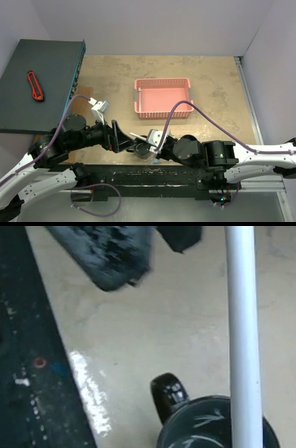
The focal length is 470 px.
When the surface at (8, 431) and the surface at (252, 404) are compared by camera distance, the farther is the surface at (8, 431).
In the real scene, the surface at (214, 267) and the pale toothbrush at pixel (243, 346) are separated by 38.6 centimetres, point to point.
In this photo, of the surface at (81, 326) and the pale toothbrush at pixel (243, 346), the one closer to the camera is the pale toothbrush at pixel (243, 346).
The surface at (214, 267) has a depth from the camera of 50.5 centimetres.
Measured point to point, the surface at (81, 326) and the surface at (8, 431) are 11.3 centimetres apart.
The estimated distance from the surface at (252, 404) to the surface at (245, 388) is 0.5 centimetres.
